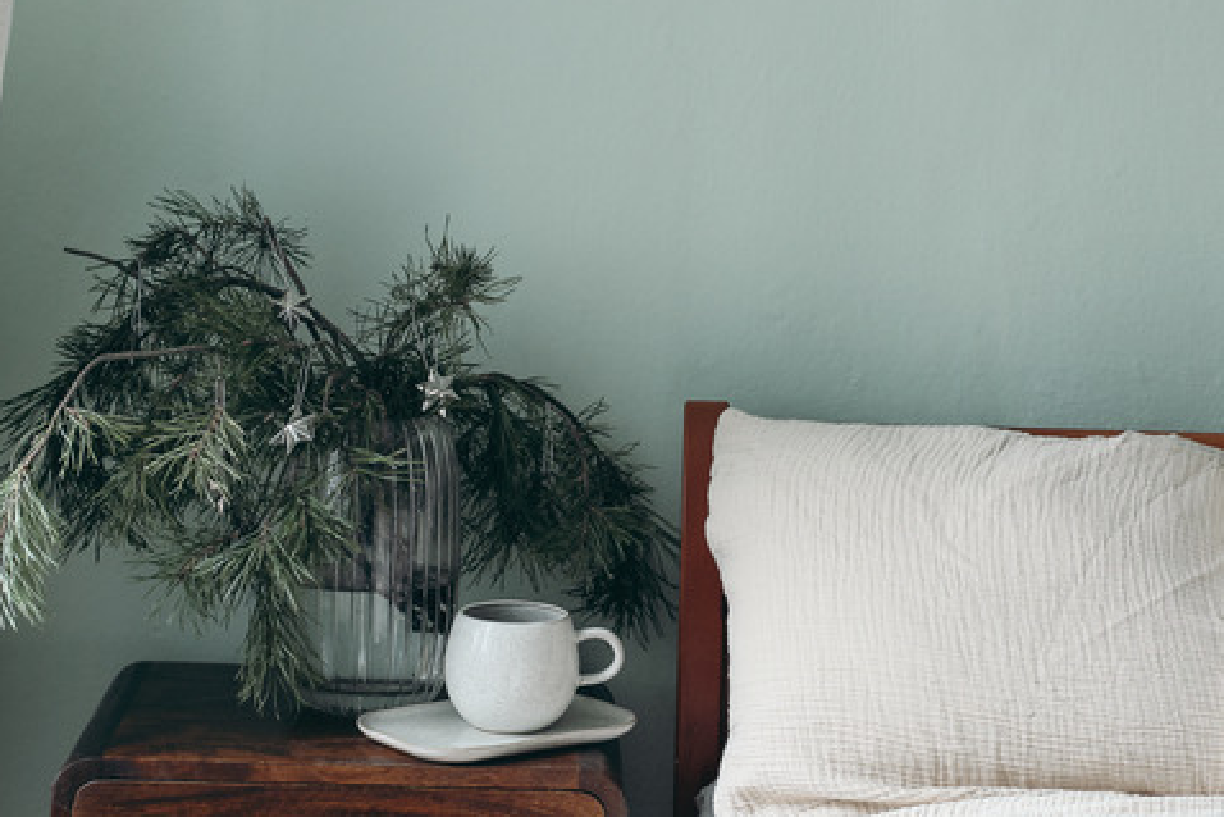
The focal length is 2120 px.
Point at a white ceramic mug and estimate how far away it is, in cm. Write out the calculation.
Location: (518, 664)
Opposite edges: (444, 672), (623, 651)
Apparent size = √((623 - 444)² + (672 - 651)²) = 180 px
Actual size ≈ 12.8 cm
Depth = focal length · actual size / apparent size = 2120 · 12.8 / 180 = 150.8 cm
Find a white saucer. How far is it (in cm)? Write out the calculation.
Location: (485, 746)
Opposite edges: (362, 733), (636, 723)
Apparent size = √((636 - 362)² + (733 - 723)²) = 274 px
Actual size ≈ 19.5 cm
Depth = focal length · actual size / apparent size = 2120 · 19.5 / 274 = 150.9 cm
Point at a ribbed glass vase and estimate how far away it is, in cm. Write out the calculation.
Location: (390, 582)
Opposite edges: (354, 713), (434, 418)
Apparent size = √((434 - 354)² + (713 - 418)²) = 306 px
Actual size ≈ 22.3 cm
Depth = focal length · actual size / apparent size = 2120 · 22.3 / 306 = 154.5 cm
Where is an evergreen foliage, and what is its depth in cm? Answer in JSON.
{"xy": [254, 426], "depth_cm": 151.5}
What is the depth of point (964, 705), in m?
1.45
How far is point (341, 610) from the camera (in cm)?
154.6
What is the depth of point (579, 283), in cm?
172.9
